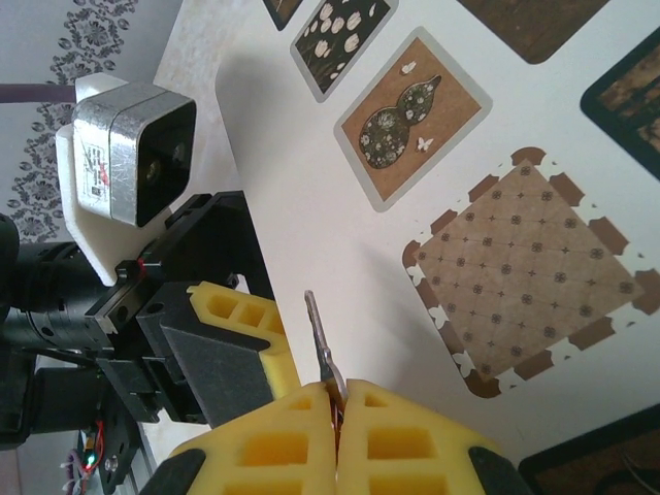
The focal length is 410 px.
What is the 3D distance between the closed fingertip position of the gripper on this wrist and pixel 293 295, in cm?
4.8

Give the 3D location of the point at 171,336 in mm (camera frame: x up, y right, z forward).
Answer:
(-29, -53, 136)

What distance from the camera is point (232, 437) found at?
0.07m

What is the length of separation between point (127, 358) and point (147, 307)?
0.98 inches

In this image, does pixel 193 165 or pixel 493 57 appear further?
pixel 193 165

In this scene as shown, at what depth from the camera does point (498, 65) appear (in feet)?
0.30

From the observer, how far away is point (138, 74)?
604mm

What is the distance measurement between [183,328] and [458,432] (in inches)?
3.82

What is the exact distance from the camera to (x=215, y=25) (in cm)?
43.7

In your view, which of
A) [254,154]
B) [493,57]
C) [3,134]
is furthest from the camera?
[3,134]

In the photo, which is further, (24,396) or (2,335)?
(24,396)

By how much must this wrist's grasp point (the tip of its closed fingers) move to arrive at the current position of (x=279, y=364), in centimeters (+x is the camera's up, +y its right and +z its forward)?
(-0.1, -1.7, 3.9)

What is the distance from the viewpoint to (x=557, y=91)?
0.08 metres

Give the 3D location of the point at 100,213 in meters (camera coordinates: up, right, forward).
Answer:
(0.014, -0.085, 0.149)

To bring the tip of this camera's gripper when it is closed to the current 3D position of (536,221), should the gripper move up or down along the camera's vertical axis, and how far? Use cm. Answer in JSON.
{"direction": "up", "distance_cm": 4.2}

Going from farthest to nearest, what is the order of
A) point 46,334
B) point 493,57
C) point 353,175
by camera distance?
point 46,334, point 353,175, point 493,57

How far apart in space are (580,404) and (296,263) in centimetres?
8.9

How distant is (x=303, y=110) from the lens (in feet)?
0.47

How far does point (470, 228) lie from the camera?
3.61 inches

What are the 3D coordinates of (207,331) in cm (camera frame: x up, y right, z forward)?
(-2.7, -4.1, 13.6)

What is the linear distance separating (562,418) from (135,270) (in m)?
0.16

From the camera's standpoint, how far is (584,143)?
0.08m

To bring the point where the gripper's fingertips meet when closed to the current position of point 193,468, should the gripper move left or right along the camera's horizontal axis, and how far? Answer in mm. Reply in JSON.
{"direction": "left", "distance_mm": 21}

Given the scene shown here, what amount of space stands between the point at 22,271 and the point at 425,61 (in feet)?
0.65

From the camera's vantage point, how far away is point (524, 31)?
0.294ft

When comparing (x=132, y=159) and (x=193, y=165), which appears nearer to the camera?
(x=132, y=159)

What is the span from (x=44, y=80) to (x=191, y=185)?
336mm
